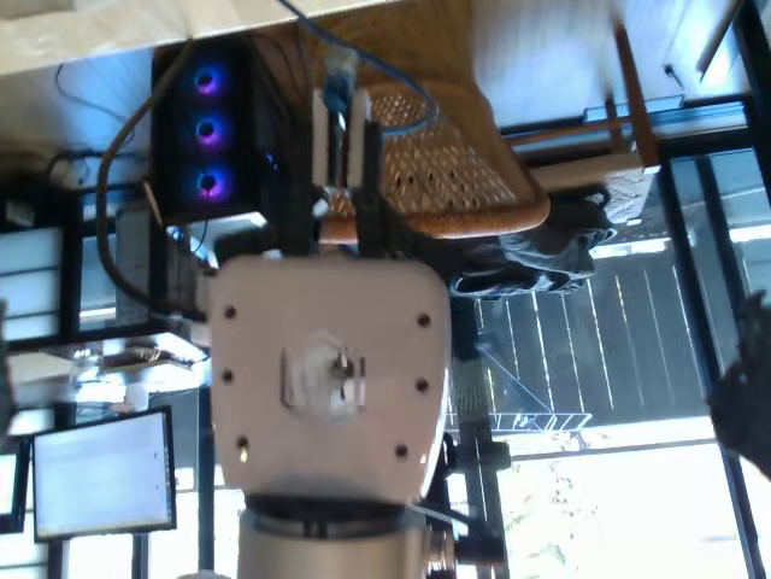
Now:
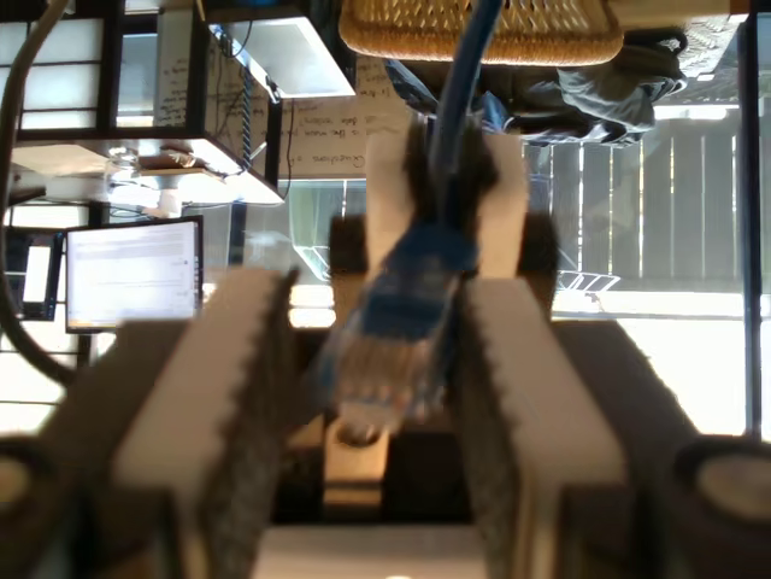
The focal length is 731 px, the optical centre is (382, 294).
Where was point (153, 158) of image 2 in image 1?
[118, 356]
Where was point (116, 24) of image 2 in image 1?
[76, 231]
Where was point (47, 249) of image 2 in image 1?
[13, 457]
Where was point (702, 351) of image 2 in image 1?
[686, 479]
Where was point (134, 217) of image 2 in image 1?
[100, 414]
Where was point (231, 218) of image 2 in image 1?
[199, 402]
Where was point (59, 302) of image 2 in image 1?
[28, 510]
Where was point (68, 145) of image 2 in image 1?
[32, 353]
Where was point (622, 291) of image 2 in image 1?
[596, 426]
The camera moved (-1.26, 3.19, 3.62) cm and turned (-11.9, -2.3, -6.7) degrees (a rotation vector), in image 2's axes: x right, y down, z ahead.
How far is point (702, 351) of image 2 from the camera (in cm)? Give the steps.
In image 1: (686, 479)
Lens distortion: small
Corrected for the turn = (686, 479) rotated by (11.9, 2.3, 6.7) degrees = (695, 360)
Parallax in y = 360 - 351 = 9 px, too small to triangulate
Depth: about 289.7 cm
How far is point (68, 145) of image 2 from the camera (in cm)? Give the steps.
In image 1: (32, 353)
Lens distortion: small
Corrected for the turn = (32, 353) rotated by (11.9, 2.3, 6.7) degrees = (68, 162)
Parallax in y = 162 - 145 = 17 px
Pixels from centre = 162 - 294 = -132 px
Depth = (focal length * move down - pixels from centre * move ahead) / parallax = (731 * 3.19 - (-132) * 3.62) / 17 = (2331.89 - (-477.84)) / 17 = 2809.73 / 17 = 165.3 cm
